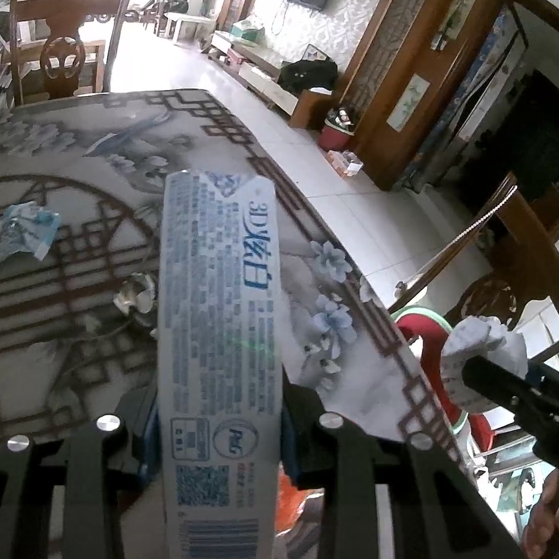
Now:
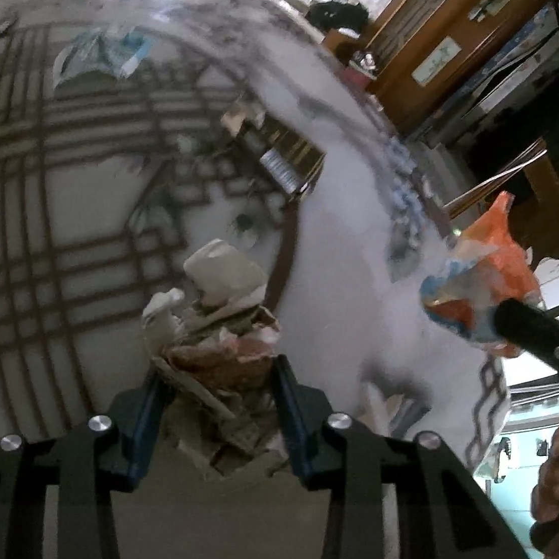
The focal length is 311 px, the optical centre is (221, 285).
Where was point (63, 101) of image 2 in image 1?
out of view
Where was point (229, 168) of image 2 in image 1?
[126, 343]
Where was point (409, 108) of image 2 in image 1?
[389, 158]
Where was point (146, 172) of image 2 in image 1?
[59, 356]
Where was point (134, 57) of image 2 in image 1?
[45, 238]
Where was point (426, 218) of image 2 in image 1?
[357, 330]
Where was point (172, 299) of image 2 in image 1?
hidden
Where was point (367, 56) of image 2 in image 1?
[341, 112]
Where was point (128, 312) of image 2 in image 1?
hidden
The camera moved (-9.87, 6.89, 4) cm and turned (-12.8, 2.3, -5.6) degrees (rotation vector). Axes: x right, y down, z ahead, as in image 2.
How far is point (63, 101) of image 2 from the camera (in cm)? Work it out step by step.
In image 1: out of view, so can't triangulate
Depth ~ 19.1 cm
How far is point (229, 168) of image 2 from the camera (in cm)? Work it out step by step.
In image 1: (126, 343)
Lens distortion: too large to triangulate
Depth ~ 21.6 cm
